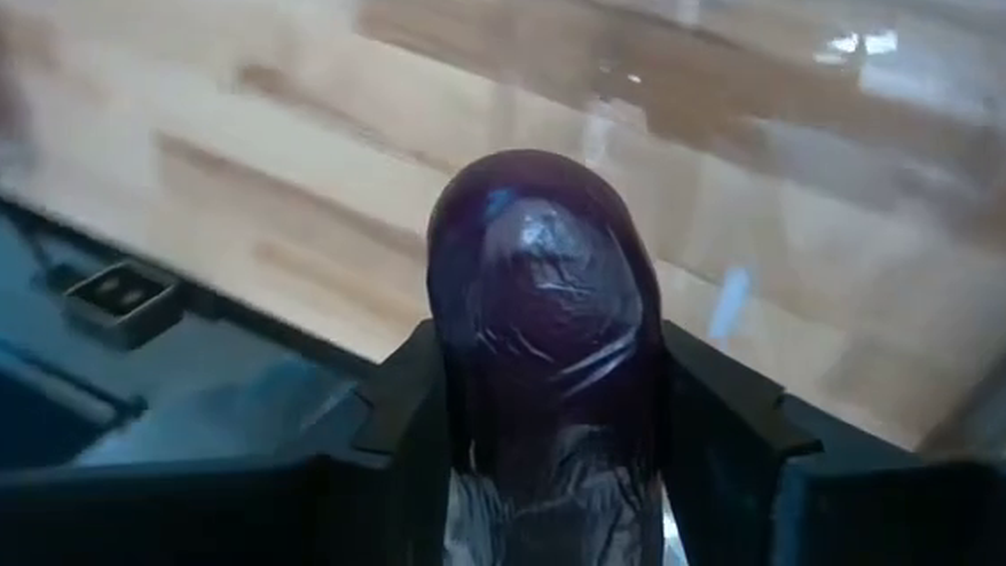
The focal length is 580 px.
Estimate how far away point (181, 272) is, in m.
0.358
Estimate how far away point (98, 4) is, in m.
0.293
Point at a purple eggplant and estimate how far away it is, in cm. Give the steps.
Position in the image: (542, 281)
Edge pixels: (446, 363), (662, 353)
Size in pixels = √((662 − 446)² + (363 − 353)²) = 216 px
Physical size ≈ 3.4 cm
Depth = focal length × physical size ÷ size in pixels = 580 × 3.4 ÷ 216 = 9.1 cm
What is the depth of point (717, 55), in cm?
22.1
